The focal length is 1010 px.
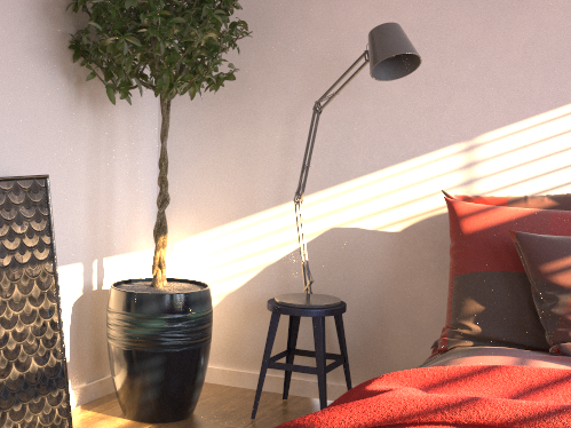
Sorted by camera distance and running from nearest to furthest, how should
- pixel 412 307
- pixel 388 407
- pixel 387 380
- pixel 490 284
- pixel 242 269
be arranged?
1. pixel 388 407
2. pixel 387 380
3. pixel 490 284
4. pixel 412 307
5. pixel 242 269

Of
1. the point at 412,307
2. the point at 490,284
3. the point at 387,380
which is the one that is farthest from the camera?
the point at 412,307

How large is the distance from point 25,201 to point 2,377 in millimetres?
631

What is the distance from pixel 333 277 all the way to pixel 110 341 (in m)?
1.03

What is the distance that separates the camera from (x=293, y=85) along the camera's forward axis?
178 inches

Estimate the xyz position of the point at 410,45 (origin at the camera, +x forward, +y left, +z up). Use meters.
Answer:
(3.65, -0.45, 0.61)

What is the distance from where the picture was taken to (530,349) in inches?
134

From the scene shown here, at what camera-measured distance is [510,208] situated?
3.67 metres

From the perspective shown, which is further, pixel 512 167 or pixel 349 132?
pixel 349 132

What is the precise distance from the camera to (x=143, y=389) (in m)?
4.06

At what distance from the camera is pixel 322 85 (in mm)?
4465

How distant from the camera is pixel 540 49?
4075 mm

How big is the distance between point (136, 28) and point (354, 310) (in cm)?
154

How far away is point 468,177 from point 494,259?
30.2 inches

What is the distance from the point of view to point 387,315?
14.5 feet

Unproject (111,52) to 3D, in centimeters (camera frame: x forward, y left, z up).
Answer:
(404, 69, 65)

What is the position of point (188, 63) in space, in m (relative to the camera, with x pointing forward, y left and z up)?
(4.14, 0.40, 0.62)

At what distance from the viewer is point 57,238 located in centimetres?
415

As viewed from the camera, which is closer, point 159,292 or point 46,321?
point 46,321

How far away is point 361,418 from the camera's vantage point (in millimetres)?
2318

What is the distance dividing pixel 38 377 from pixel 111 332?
0.49m

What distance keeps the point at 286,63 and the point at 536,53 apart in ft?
3.60

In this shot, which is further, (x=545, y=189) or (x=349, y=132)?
(x=349, y=132)
